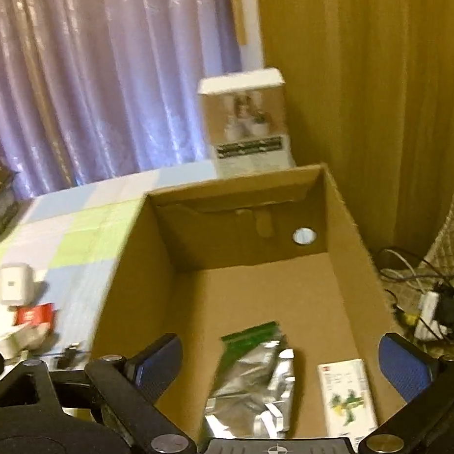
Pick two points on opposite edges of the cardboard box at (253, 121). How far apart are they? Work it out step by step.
Actual span ~ 12.8 cm
Edges: (205, 129), (284, 117)
Span in the image = sqrt((284 - 205)**2 + (129 - 117)**2) = 80 px
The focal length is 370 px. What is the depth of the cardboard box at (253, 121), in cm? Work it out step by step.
Distance = focal length * actual span / span in the image = 370 * 12.8 / 80 = 59.2 cm
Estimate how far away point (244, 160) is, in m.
0.600
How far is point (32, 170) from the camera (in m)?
1.422
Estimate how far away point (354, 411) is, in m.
0.282
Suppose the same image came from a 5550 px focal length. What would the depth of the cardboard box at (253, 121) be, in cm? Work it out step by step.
Distance = focal length * actual span / span in the image = 5550 * 12.8 / 80 = 888.0 cm
